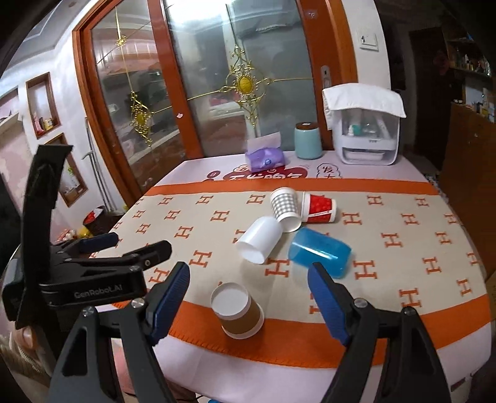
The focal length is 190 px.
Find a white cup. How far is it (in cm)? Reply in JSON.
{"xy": [257, 242], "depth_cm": 34.6}
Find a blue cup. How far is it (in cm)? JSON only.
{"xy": [310, 246], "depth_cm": 31.2}
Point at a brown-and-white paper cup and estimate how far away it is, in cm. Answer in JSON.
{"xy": [240, 315], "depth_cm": 21.8}
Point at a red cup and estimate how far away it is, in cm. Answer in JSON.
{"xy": [317, 209], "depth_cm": 39.2}
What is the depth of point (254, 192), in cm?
58.1
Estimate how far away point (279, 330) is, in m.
0.255
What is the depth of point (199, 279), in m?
0.364
